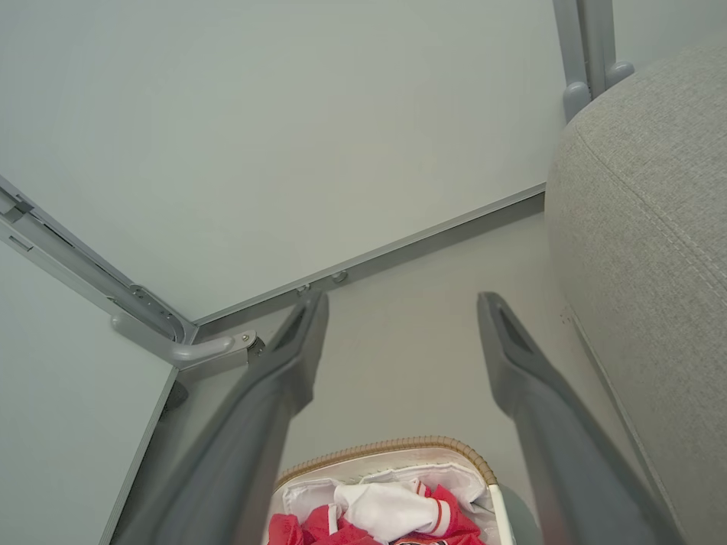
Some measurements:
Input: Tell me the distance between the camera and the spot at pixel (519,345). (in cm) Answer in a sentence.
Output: Measured from the camera, the spot at pixel (519,345) is 8.6 cm away.
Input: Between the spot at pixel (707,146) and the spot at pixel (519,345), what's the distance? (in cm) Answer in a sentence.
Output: As the crow flies, the spot at pixel (707,146) to the spot at pixel (519,345) is 26.5 cm.
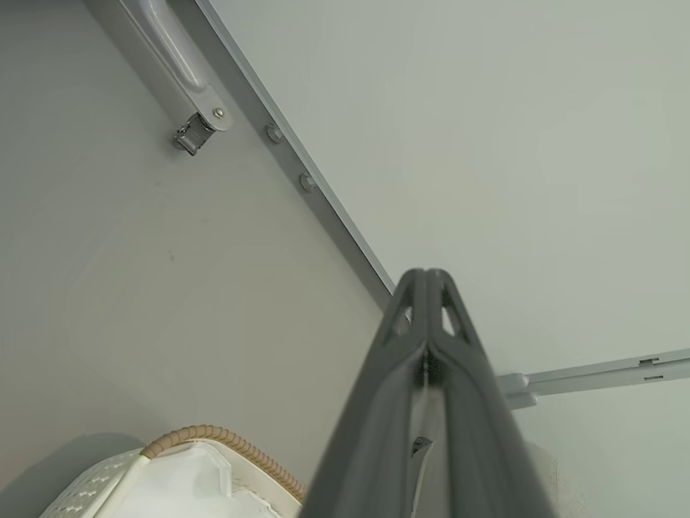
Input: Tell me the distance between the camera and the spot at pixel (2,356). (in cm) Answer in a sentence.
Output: Measured from the camera, the spot at pixel (2,356) is 39.1 cm away.
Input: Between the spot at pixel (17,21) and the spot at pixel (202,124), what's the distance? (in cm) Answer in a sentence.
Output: As the crow flies, the spot at pixel (17,21) to the spot at pixel (202,124) is 20.2 cm.
